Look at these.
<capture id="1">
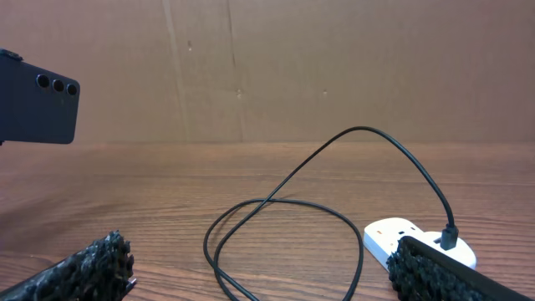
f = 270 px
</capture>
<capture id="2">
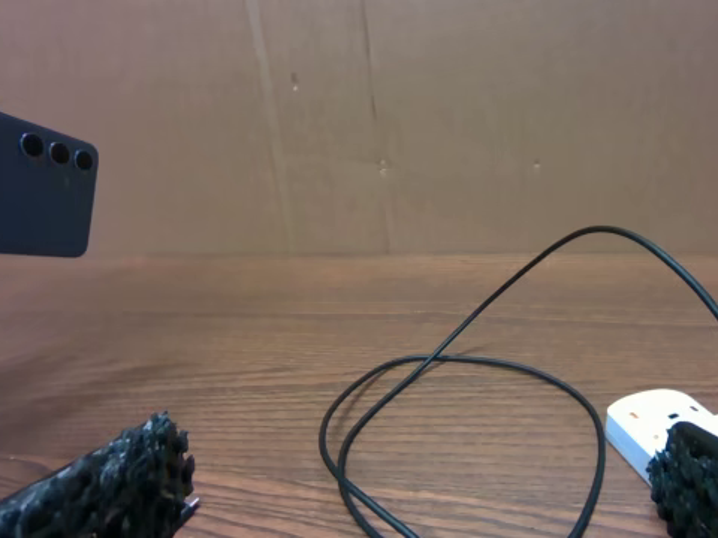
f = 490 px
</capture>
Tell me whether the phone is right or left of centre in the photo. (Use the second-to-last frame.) left
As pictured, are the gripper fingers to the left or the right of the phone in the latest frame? right
